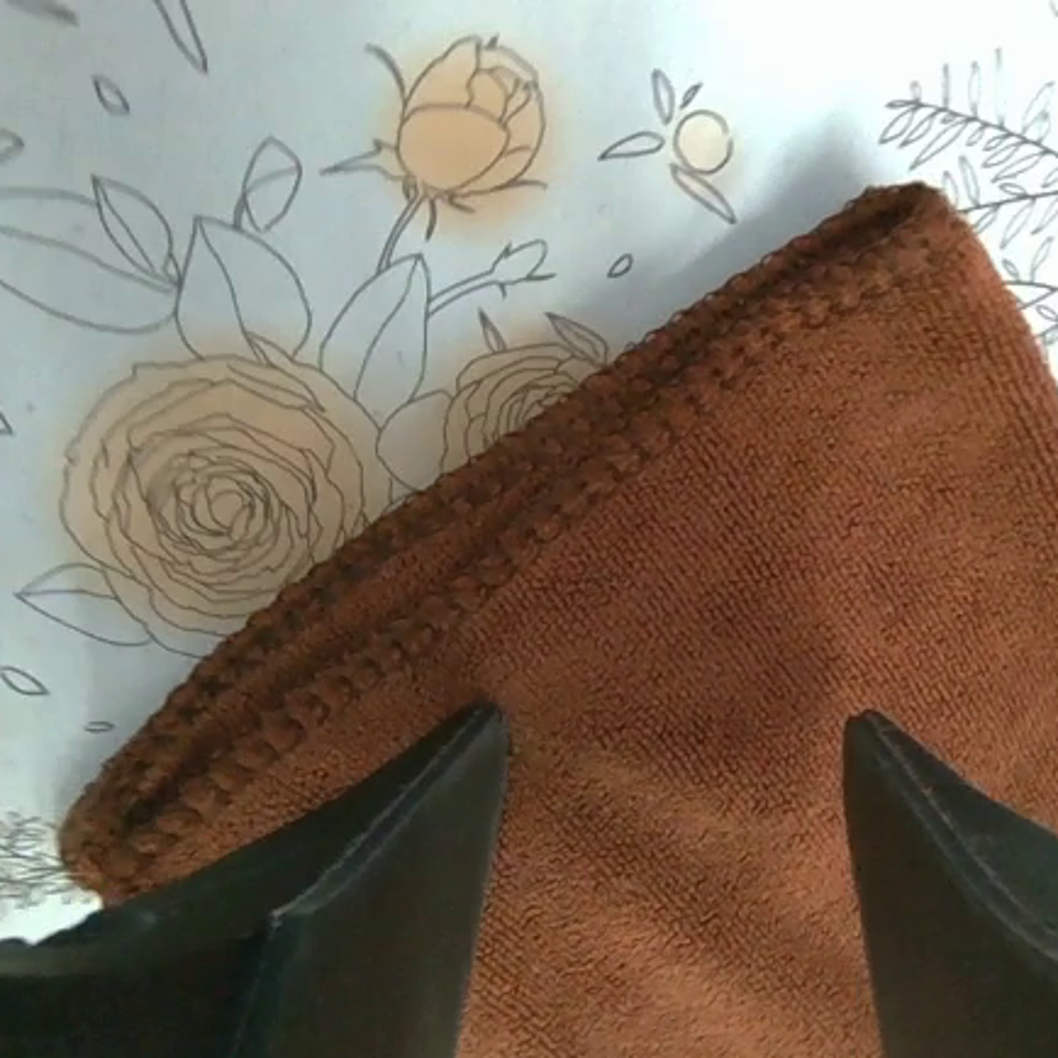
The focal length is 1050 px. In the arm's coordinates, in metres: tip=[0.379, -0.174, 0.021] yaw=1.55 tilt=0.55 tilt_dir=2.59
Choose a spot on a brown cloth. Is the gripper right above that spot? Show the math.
Brown cloth: pixel (781, 537)
Spot straight below the gripper: (655, 704)
Gap right in the image ≈ 0.019 m
Gap up in the image ≈ 0.025 m
Image right, in the arm's axes = (cos(yaw), sin(yaw)) = (cos(1.55), sin(1.55)) = (0.021, 1.000)
Image up, in the arm's axes = (-sin(yaw), cos(yaw)) = (-1.000, 0.021)
Move = gap right × image right + gap up × image up = 0.019 × (0.021, 1.000) + 0.025 × (-1.000, 0.021) = (-0.025, 0.020) m
Goal = tip + move = (0.379, -0.174) + (-0.025, 0.020) = (0.354, -0.154) m
Length of the move = √((-0.025)² + 0.020²) = 0.032 m
Lined up (within 0.02 m)? 0.032 ≥ 0.02, so no
